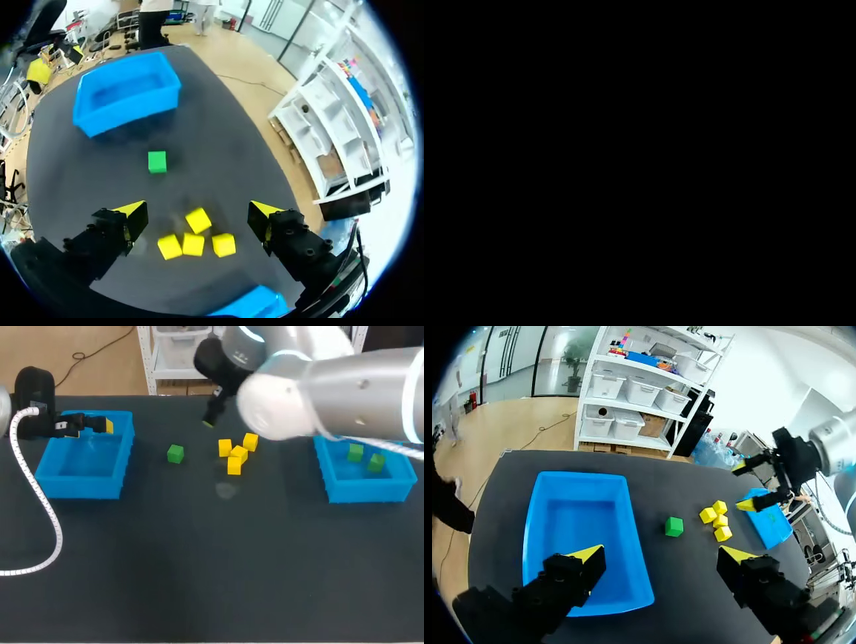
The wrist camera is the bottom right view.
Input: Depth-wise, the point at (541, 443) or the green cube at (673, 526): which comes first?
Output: the green cube at (673, 526)
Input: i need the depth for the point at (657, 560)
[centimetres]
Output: 27.2 cm
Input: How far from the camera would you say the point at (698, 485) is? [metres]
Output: 0.485 m
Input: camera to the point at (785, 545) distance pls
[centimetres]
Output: 43.0 cm
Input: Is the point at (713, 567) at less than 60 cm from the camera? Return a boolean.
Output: true
